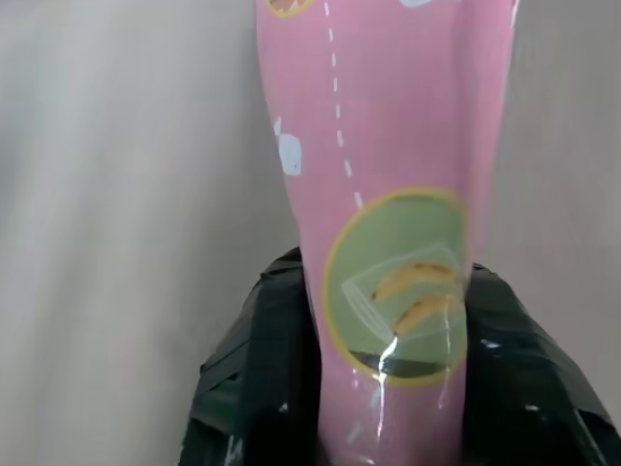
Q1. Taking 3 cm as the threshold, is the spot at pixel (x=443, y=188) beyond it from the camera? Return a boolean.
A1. true

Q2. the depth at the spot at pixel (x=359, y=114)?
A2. 0.061 m

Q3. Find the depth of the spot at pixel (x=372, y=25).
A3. 0.061 m

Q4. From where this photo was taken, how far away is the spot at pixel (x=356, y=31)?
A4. 0.062 m

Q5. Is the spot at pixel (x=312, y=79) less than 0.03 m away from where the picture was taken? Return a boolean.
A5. false

